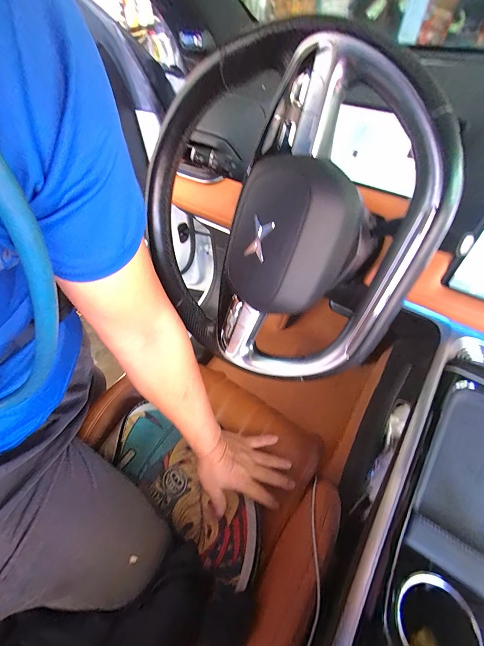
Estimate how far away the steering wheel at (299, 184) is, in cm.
35.2
